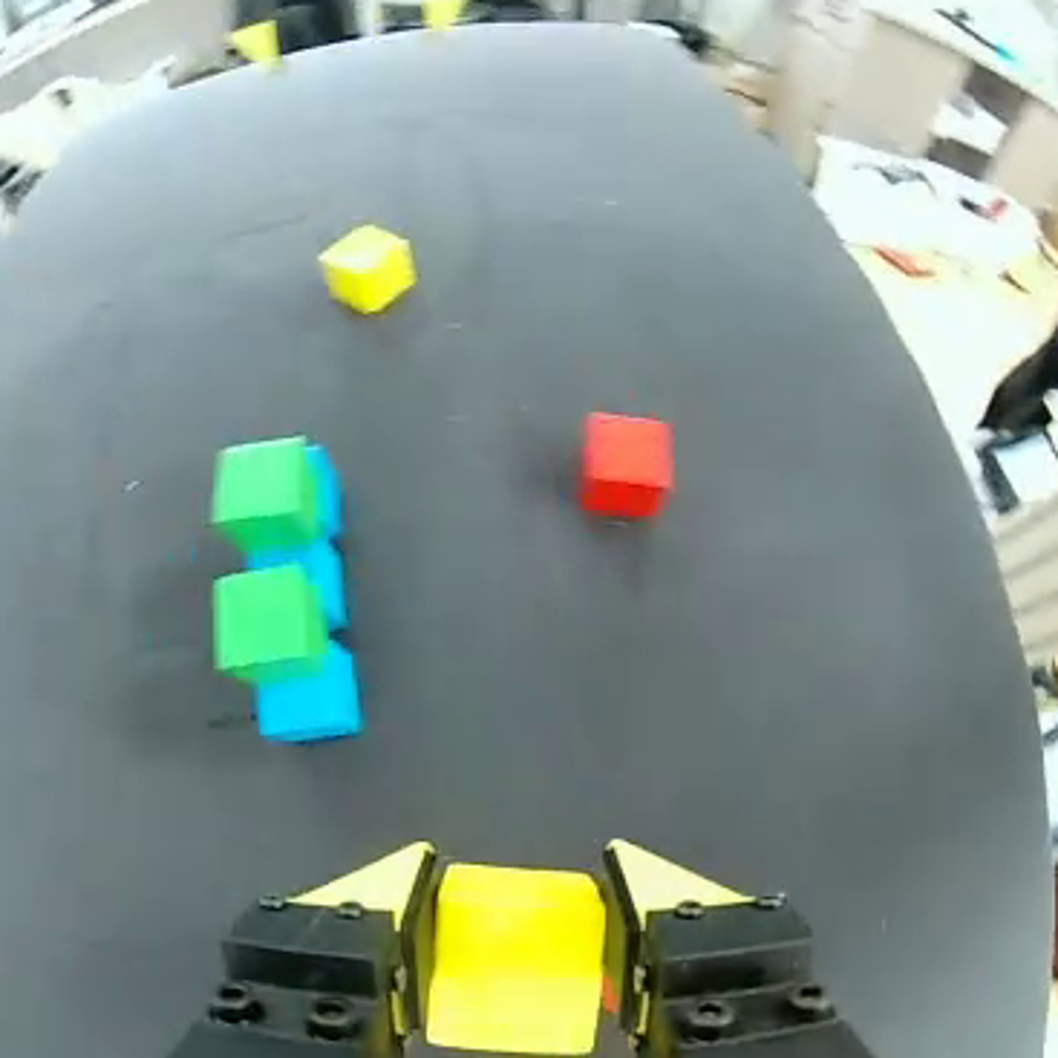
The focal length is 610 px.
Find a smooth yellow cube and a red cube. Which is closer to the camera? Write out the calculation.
Smooth yellow cube: pixel (520, 932), depth ≈ 9.5 cm
Red cube: pixel (627, 471), depth ≈ 22.6 cm
Comparison: 9.5 < 22.6
Closer to the camera: smooth yellow cube
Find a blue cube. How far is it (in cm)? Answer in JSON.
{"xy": [312, 707], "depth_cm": 19.9}
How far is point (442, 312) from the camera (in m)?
0.283
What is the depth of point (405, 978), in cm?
7.7
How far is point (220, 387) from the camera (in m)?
0.269
